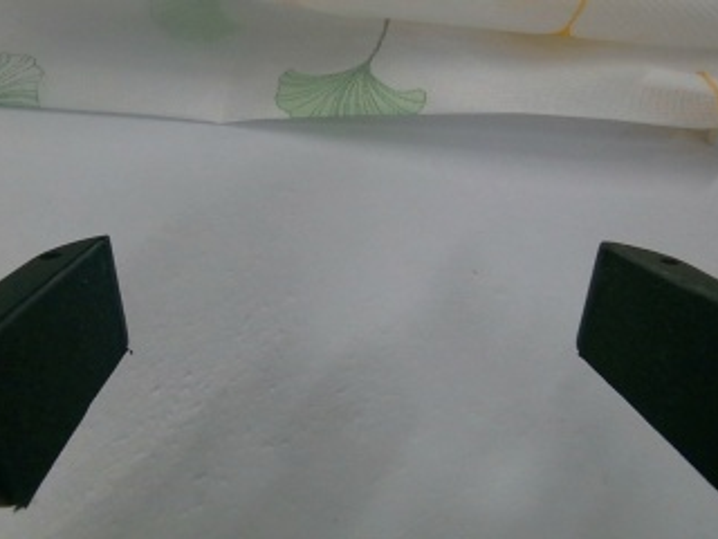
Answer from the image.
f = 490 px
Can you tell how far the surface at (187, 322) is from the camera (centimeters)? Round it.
Roughly 14 centimeters from the viewpoint.
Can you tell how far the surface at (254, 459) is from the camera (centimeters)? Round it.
Roughly 12 centimeters from the viewpoint.
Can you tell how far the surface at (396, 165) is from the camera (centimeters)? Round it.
Roughly 17 centimeters from the viewpoint.
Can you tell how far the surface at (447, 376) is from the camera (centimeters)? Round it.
Roughly 14 centimeters from the viewpoint.
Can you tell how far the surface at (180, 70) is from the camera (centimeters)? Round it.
Roughly 19 centimeters from the viewpoint.
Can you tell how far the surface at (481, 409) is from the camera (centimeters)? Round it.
Roughly 13 centimeters from the viewpoint.
